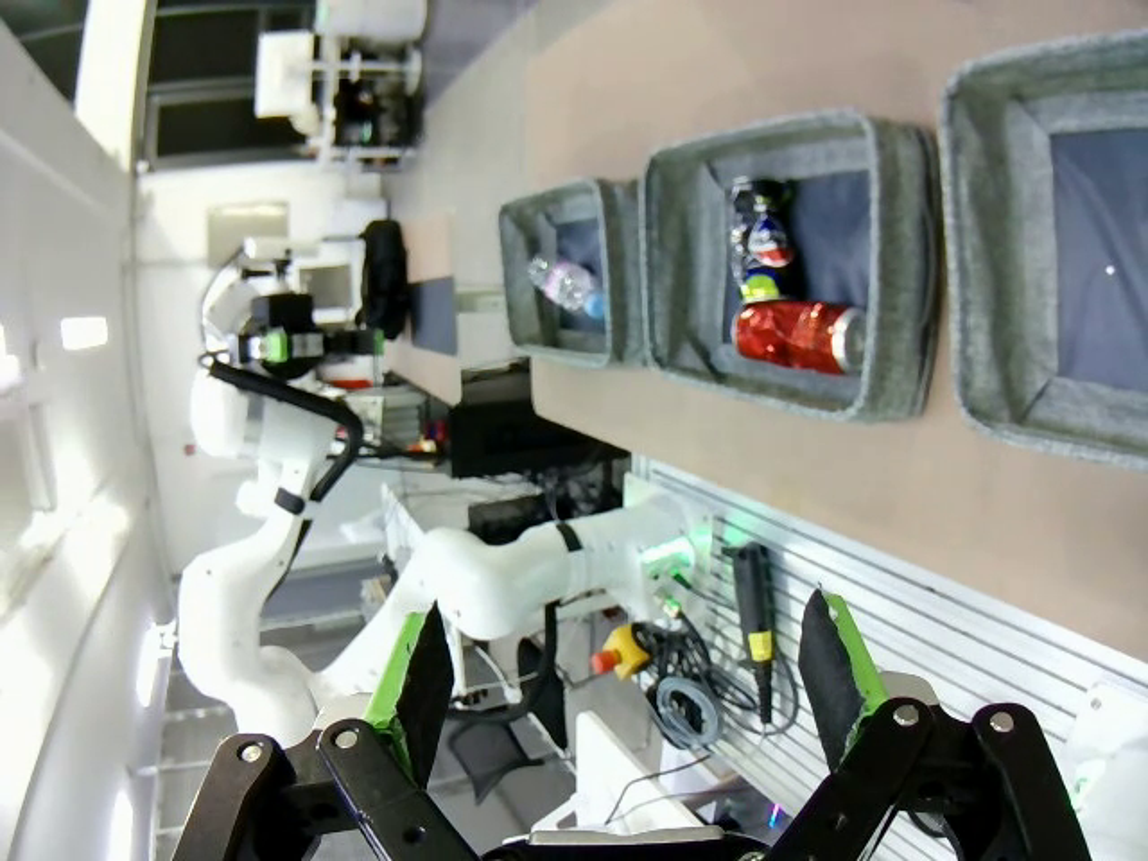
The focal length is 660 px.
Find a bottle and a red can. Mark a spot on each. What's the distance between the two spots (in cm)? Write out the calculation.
Bottle: pixel (564, 282), depth ≈ 84.9 cm
Red can: pixel (815, 336), depth ≈ 48.0 cm
Gap across the image ≈ 23.6 cm
Depth gap = 84.9 − 48.0 = 36.9 cm
Distance = √(gap across the image² + depth gap²) = √(23.6² + 36.9²) = 43.8 cm
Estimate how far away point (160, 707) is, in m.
3.445
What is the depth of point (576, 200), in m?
0.856
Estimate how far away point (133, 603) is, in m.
3.789
